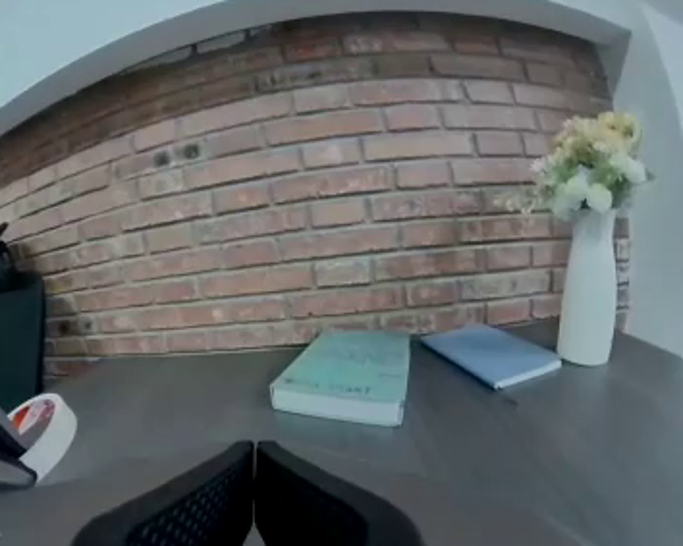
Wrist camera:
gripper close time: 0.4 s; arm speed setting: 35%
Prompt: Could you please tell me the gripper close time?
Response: 0.4 s

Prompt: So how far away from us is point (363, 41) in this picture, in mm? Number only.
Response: 556

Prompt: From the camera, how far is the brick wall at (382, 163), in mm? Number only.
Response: 588

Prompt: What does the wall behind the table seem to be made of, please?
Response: It seems to be made of reddish bricks with mortar between them.

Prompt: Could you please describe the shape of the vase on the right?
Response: It is tall and slender, with a rounded, roughly cylindrical body.

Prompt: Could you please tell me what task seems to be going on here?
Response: Possibly handling items on a tabletop

